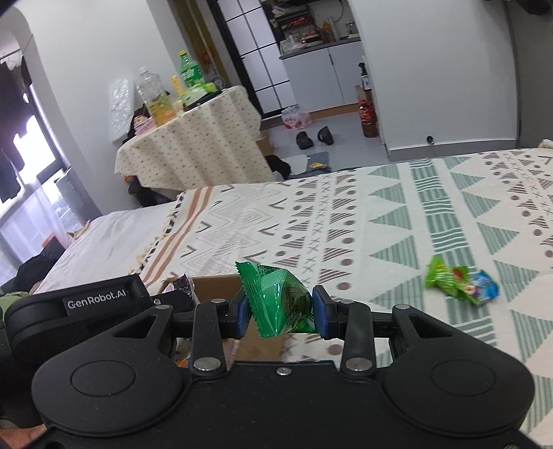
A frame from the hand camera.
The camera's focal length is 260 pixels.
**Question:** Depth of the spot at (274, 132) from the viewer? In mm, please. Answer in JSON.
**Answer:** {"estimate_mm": 2540}

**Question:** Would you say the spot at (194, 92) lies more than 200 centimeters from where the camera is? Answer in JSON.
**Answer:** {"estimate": false}

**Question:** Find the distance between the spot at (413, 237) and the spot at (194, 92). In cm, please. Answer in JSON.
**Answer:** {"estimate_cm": 80.9}

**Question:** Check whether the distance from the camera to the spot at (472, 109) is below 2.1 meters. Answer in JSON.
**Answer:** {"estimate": true}

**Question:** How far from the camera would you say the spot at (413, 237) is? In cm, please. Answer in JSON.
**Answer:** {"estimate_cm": 36.1}

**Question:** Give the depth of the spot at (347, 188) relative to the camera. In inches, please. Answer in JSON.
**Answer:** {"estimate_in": 20.3}

